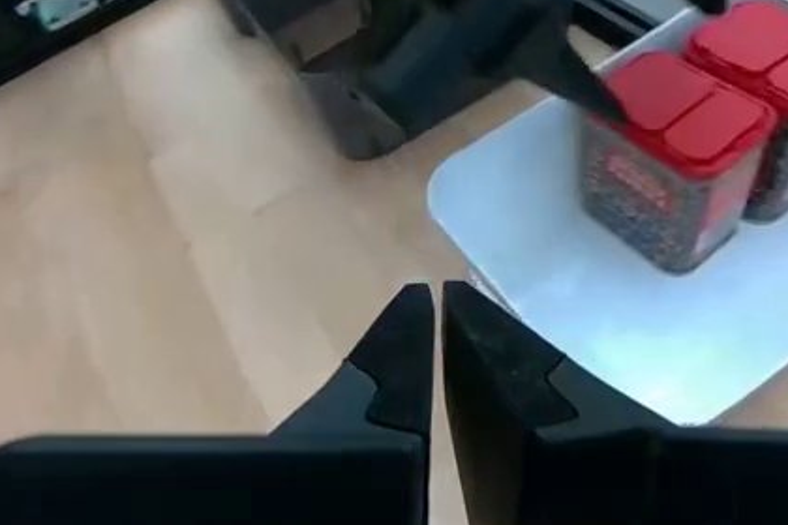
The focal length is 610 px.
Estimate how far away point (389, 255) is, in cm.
34.4
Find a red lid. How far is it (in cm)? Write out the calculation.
Pixel: (698, 124)
Endpoints: (611, 78), (747, 151)
Size in pixels = √((747 - 611)² + (151 - 78)²) = 154 px
Physical size ≈ 6.3 cm
Distance = focal length · physical size / size in pixels = 610 · 6.3 / 154 = 25.0 cm
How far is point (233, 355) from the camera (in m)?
0.329
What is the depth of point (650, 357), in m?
0.274
